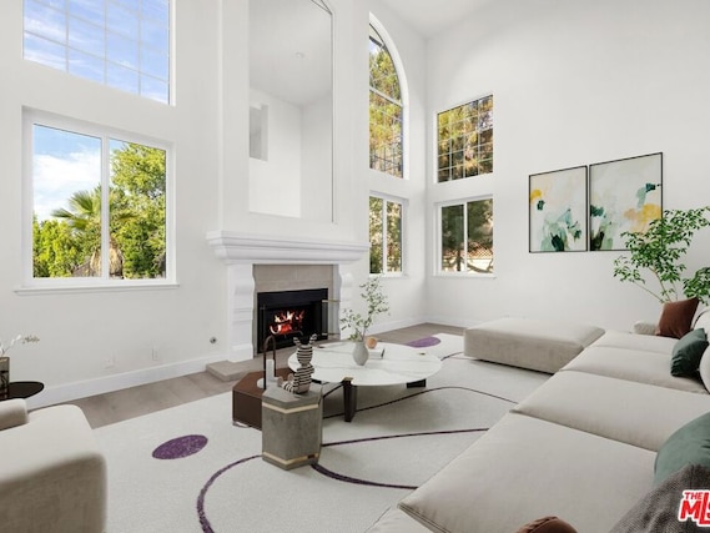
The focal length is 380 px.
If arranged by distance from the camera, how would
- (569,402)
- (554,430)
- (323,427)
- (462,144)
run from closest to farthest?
(554,430) < (569,402) < (323,427) < (462,144)

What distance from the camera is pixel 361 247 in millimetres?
5254

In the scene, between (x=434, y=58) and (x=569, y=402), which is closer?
(x=569, y=402)

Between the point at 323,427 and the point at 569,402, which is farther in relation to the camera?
the point at 323,427

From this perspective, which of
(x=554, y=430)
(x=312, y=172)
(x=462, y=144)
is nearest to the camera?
(x=554, y=430)

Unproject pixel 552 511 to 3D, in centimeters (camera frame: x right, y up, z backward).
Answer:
(50, -62, -99)

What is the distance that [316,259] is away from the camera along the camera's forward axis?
4749 mm

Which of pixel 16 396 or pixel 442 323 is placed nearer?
pixel 16 396

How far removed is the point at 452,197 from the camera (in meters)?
6.54

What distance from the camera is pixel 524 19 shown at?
5.70 metres

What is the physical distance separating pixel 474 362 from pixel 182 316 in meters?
3.03

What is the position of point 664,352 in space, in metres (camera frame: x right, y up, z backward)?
(2.23, -0.62, -2.84)

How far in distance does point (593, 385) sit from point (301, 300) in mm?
3291

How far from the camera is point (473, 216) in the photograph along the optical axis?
6370 mm

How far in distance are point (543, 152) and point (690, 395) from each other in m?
4.37

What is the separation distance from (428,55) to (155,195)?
5.56 meters

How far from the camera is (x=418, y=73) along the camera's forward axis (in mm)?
6724

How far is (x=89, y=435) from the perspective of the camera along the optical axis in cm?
150

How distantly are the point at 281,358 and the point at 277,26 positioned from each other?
381 centimetres

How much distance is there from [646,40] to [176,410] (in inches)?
255

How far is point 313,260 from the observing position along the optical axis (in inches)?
187

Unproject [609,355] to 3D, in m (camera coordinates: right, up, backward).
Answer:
(1.77, -0.62, -2.73)

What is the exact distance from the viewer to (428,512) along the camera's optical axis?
40.6 inches
